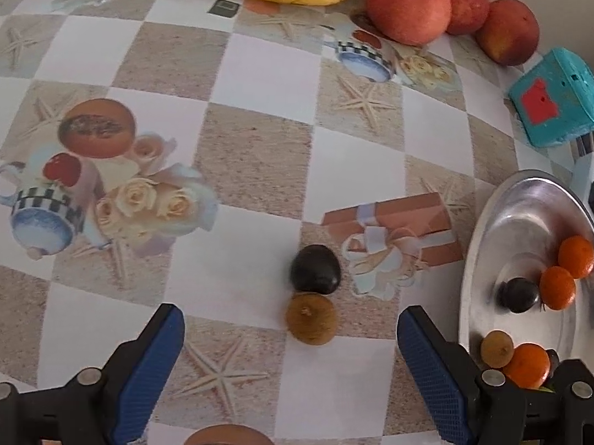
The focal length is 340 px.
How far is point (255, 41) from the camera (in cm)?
21.5
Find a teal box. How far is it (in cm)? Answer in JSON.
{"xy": [557, 99], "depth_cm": 22.3}
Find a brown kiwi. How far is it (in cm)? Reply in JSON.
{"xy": [311, 317], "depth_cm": 15.6}
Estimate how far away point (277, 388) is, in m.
0.163
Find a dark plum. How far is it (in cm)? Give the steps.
Position in the image: (315, 268)
Edges: (290, 266), (342, 272)
Size in pixels = √((342 − 290)² + (272 − 266)²) = 52 px
True size ≈ 2.6 cm
Depth = focal length × true size ÷ size in pixels = 340 × 2.6 ÷ 52 = 17.0 cm
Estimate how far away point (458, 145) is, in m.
0.237
